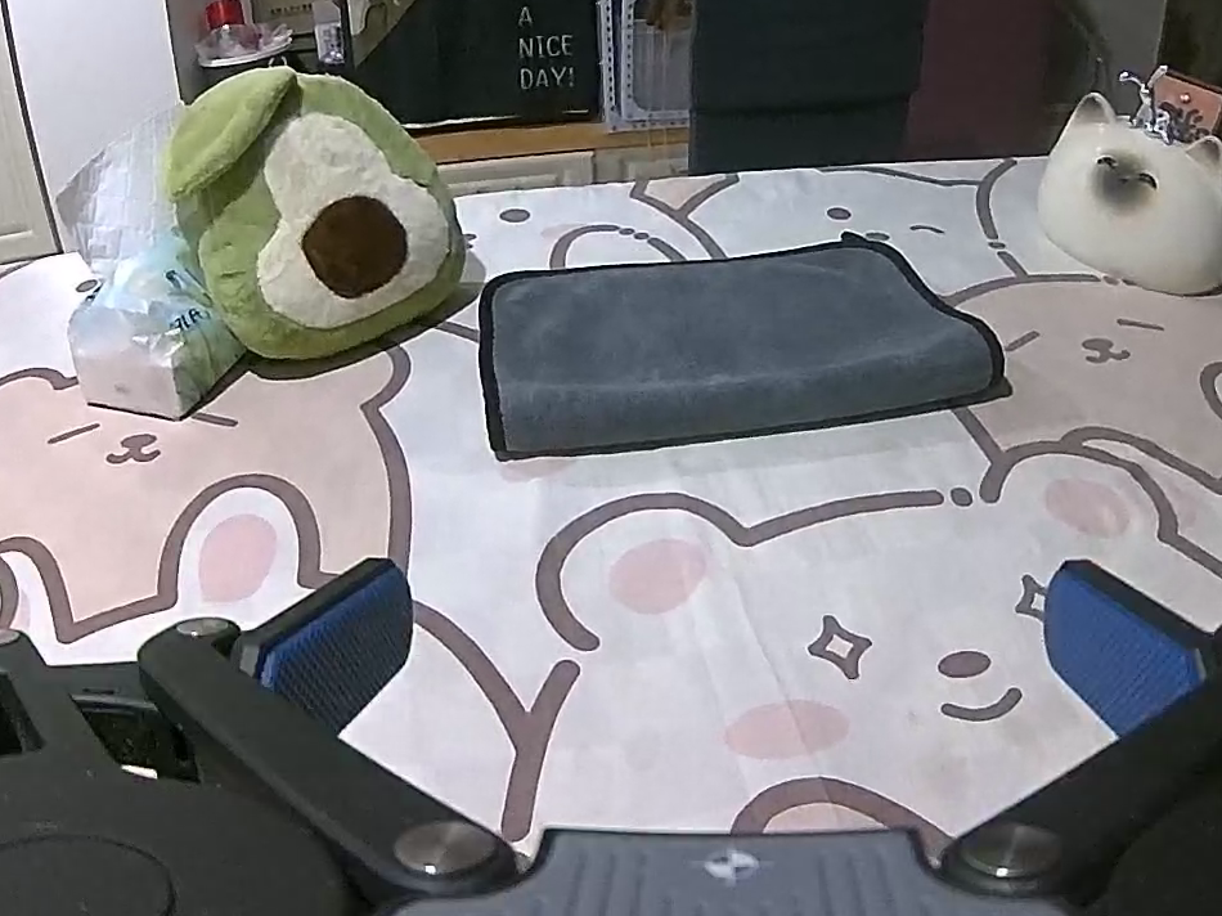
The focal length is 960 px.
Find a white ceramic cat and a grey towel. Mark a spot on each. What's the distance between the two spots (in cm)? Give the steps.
White ceramic cat: pixel (1141, 210), depth ≈ 65.0 cm
Grey towel: pixel (805, 337), depth ≈ 58.0 cm
Offset across the image ≈ 27.1 cm
Depth offset = 65.0 - 58.0 = 7.0 cm
Straight-line distance = √(offset across the image² + depth offset²) = √(27.1² + 7.0²) = 28.0 cm
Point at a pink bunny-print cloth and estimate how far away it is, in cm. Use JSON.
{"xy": [791, 628], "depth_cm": 40.4}
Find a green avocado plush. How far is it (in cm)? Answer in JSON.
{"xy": [319, 227], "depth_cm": 53.3}
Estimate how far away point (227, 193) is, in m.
0.51
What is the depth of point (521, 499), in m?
0.47
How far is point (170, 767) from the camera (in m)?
0.08
